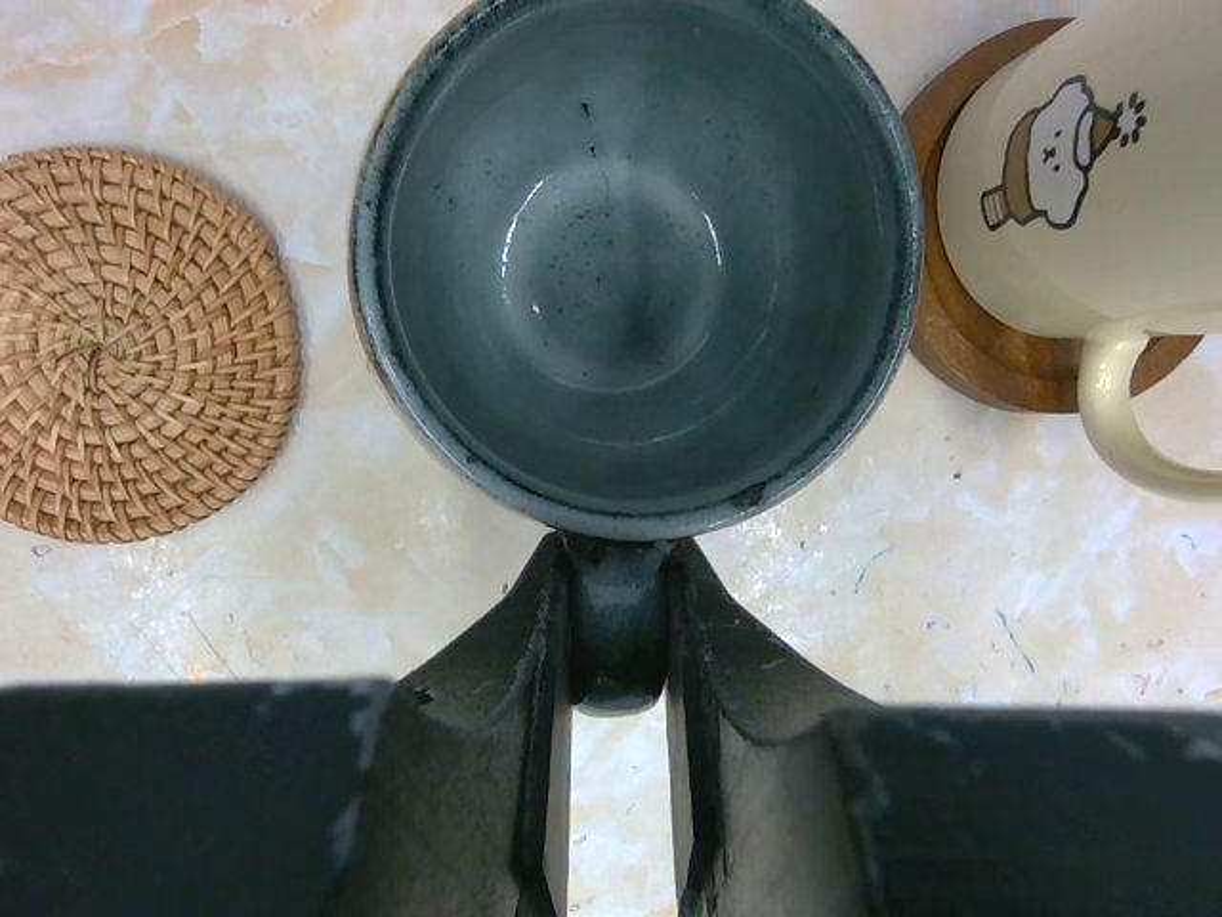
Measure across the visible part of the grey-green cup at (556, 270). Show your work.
True size ≈ 8.1 cm
Opposite edges: (352, 270), (919, 270)
Size in pixels = 919 − 352 = 567 px
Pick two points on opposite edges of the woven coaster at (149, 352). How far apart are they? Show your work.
True size ≈ 9.5 cm
Opposite edges: (149, 159), (149, 535)
Size in pixels = 535 − 159 = 376 px
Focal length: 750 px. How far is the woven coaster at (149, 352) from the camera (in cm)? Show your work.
Distance from the camera = focal length × true size / size in pixels = 750 × 9.5 / 376 = 18.9 cm
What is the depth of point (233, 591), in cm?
20.2
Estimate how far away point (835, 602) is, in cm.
22.3
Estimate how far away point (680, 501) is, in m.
0.11
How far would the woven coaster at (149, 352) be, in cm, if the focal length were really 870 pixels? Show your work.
Distance from the camera = focal length × true size / size in pixels = 870 × 9.5 / 376 = 22.0 cm
